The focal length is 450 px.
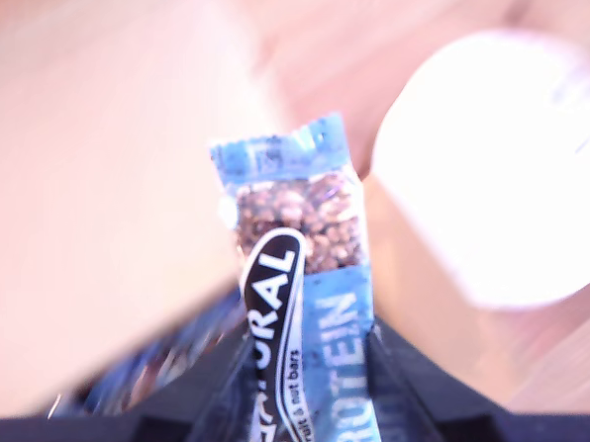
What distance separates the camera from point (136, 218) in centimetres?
32.9

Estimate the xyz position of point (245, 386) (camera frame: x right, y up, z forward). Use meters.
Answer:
(-0.012, -0.040, 0.108)

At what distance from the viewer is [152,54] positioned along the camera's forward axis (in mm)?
351

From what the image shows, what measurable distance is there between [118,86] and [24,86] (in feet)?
0.23

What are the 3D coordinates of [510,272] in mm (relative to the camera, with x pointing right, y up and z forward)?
(156, -37, 325)

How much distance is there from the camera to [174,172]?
33.7 centimetres

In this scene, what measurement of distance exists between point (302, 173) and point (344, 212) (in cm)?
1.5

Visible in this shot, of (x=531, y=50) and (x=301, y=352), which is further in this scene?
(x=531, y=50)

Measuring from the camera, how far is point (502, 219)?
0.33 m

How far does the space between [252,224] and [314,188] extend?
0.061 feet

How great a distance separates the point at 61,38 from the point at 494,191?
348 millimetres

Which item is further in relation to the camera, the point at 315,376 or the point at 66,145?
the point at 66,145

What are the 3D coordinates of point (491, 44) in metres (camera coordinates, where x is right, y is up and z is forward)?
(0.146, 0.132, 0.338)

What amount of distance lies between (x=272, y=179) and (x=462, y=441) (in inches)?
2.89

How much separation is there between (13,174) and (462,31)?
1.142ft

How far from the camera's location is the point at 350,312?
11.5 cm

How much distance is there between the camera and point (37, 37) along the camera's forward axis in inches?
13.87

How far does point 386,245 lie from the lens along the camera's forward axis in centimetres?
33.1

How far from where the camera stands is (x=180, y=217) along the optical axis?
330 millimetres

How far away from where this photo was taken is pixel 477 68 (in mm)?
339
